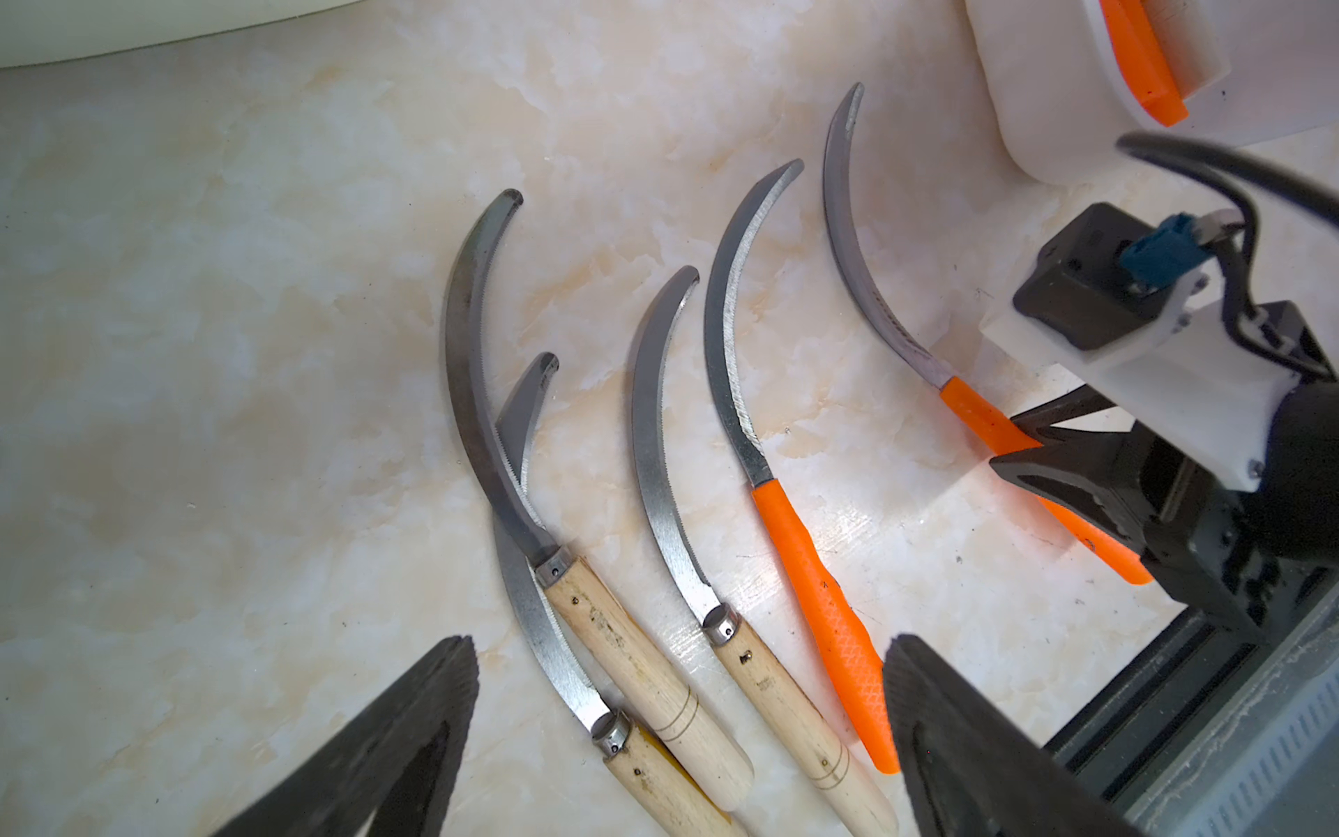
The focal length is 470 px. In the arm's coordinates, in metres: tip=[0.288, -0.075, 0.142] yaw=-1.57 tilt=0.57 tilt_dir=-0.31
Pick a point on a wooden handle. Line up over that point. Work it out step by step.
Wooden handle: pixel (625, 652)
Where the gripper would land: (622, 533)
Gap right in the picture: about -0.001 m
Gap up in the picture: about -0.044 m
Picture right, in the arm's axes = (cos(yaw), sin(yaw)) = (cos(-1.57), sin(-1.57)) = (0.001, -1.000)
Picture up, in the arm's axes = (-sin(yaw), cos(yaw)) = (1.000, 0.001)
Move = gap right * picture right + gap up * picture up = -0.001 * (0.001, -1.000) + (-0.044) * (1.000, 0.001) = (-0.044, 0.001) m
Goal = tip + move = (0.288, -0.075) + (-0.044, 0.001) = (0.244, -0.074) m
Distance to move = sqrt((-0.044)^2 + 0.001^2) = 0.044 m
Lined up to begin with (within 0.02 m)? 0.044 >= 0.02, so no
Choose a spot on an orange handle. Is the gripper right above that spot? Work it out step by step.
Orange handle: pixel (853, 664)
Where the gripper would land: (622, 533)
Gap right in the picture: about 0.111 m
Gap up in the picture: about -0.061 m
Picture right, in the arm's axes = (cos(yaw), sin(yaw)) = (cos(-1.57), sin(-1.57)) = (0.001, -1.000)
Picture up, in the arm's axes = (-sin(yaw), cos(yaw)) = (1.000, 0.001)
Move = gap right * picture right + gap up * picture up = 0.111 * (0.001, -1.000) + (-0.061) * (1.000, 0.001) = (-0.061, -0.111) m
Goal = tip + move = (0.288, -0.075) + (-0.061, -0.111) = (0.227, -0.186) m
Distance to move = sqrt((-0.061)^2 + (-0.111)^2) = 0.127 m
Lined up (within 0.02 m)? 0.127 >= 0.02, so no
